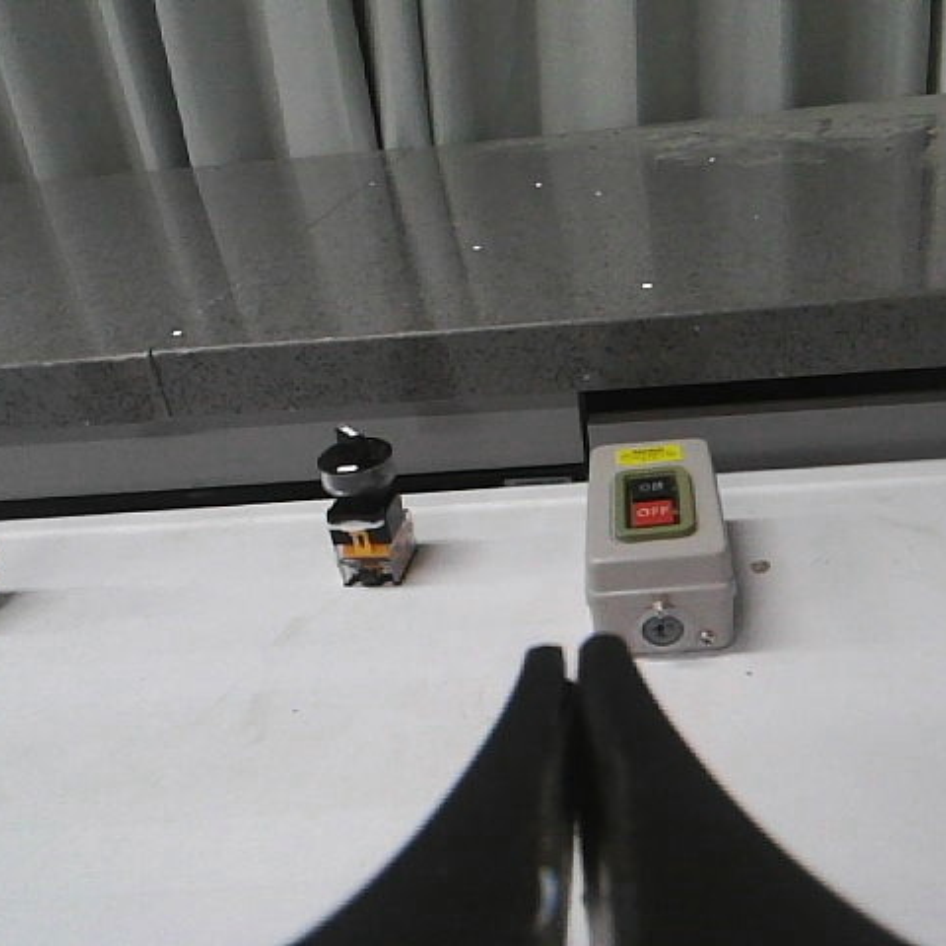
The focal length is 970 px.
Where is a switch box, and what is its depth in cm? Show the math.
Location: (659, 550)
Edges: (586, 546), (728, 546)
Apparent size = 728 - 586 = 142 px
True size ~ 5.6 cm
Depth = focal length * true size / apparent size = 970 * 5.6 / 142 = 38.3 cm
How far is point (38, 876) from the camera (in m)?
0.33
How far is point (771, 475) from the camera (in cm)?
51.9
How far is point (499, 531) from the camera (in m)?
0.50
